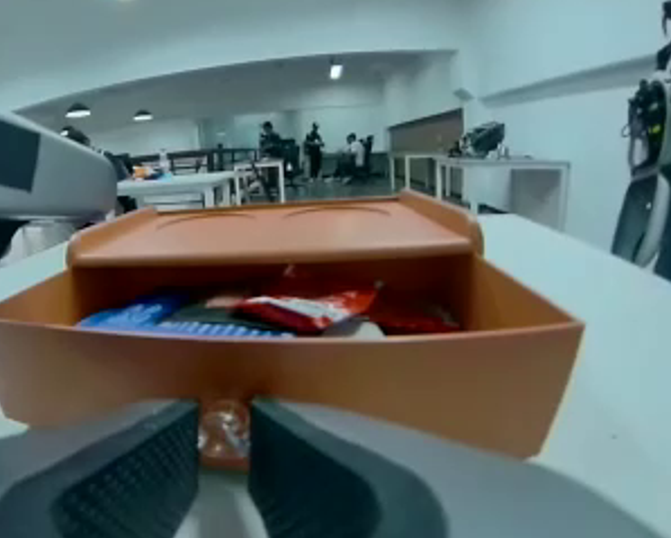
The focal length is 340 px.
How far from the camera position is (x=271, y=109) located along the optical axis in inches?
217.39

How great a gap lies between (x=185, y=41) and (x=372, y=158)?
12.310ft

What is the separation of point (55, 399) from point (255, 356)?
0.090 metres

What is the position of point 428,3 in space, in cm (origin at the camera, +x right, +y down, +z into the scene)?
(143.0, -335.0, 380.4)

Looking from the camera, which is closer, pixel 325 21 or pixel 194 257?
pixel 194 257

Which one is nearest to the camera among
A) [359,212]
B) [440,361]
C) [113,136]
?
[440,361]

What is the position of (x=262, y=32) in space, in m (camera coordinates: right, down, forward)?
(-0.784, -3.056, 3.727)

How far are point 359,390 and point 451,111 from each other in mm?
5418

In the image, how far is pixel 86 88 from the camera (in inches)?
141.17

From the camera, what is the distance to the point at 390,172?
20.211 ft

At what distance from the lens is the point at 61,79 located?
343.5 centimetres

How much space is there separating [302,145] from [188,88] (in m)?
2.310

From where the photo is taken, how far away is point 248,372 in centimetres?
11.1

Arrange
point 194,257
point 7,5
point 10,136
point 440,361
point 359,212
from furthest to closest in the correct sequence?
point 7,5 > point 359,212 > point 194,257 > point 440,361 > point 10,136

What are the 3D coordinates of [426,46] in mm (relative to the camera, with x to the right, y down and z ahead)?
(1330, -2801, 3997)

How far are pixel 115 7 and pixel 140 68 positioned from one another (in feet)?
3.332

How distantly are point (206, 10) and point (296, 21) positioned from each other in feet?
4.026

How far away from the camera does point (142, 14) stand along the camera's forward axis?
334.6 cm

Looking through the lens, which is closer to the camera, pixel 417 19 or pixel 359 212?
pixel 359 212

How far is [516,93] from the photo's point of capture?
338.4 centimetres

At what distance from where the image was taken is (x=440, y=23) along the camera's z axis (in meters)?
3.911

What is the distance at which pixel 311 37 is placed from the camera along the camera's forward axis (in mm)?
3824

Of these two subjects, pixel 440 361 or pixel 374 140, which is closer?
pixel 440 361
